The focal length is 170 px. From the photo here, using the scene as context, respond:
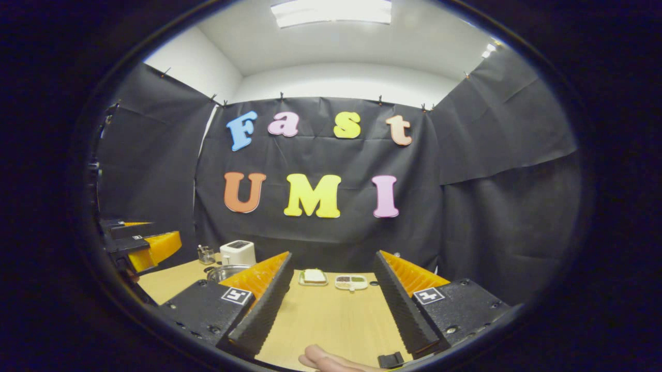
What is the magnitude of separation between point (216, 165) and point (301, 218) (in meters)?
0.764

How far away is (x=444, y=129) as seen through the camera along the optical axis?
97.9 centimetres

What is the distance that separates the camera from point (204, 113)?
0.950 metres

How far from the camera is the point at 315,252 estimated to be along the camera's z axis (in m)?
0.978

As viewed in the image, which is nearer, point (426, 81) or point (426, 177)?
point (426, 177)

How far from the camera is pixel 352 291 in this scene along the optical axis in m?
0.614

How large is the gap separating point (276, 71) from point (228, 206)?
215.8cm

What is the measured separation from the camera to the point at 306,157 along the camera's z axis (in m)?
1.118

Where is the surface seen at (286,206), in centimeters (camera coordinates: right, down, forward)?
(-29.4, 12.1, 104.4)

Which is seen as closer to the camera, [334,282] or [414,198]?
[334,282]

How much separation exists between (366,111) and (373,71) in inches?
44.46

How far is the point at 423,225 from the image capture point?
3.202 ft

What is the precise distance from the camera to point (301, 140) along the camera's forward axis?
1.140m

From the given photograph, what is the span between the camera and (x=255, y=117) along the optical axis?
3.700 ft

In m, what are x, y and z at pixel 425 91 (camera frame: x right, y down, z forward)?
(1.143, -1.376, 1.443)

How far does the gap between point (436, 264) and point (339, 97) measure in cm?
173.9

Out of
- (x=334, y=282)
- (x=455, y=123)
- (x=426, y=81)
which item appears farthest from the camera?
(x=426, y=81)

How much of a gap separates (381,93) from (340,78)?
1.925 ft

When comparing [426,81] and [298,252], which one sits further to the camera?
[426,81]

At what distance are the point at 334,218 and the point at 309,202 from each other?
0.197 m

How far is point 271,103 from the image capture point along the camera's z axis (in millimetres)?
1190

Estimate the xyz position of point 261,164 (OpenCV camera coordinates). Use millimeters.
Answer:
(-488, -204, 1071)

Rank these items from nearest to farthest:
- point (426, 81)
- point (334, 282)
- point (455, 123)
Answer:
point (334, 282) → point (455, 123) → point (426, 81)
